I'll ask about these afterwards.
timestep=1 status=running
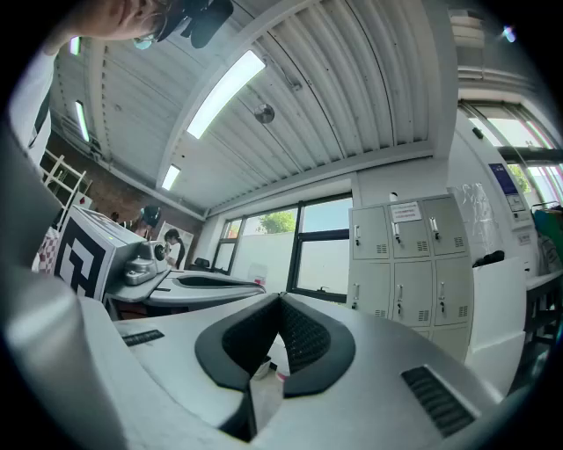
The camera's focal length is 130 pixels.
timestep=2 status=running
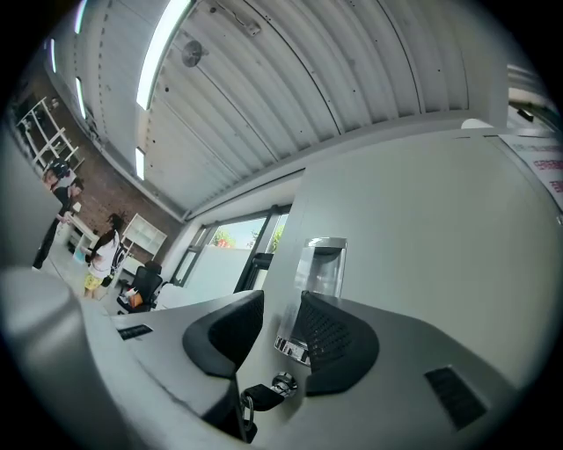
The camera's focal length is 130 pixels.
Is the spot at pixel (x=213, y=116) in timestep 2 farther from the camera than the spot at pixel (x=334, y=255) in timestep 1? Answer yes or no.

no

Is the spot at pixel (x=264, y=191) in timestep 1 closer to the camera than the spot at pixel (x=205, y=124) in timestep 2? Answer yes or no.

no

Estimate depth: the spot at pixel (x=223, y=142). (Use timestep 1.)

approx. 1.77 meters

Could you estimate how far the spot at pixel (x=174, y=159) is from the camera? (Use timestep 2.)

approx. 1.83 meters

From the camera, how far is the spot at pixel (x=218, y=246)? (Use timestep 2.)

approx. 2.04 meters

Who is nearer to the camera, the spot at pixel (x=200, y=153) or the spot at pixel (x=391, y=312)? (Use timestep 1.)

the spot at pixel (x=391, y=312)

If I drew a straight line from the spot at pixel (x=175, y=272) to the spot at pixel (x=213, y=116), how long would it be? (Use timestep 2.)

approx. 3.20 meters

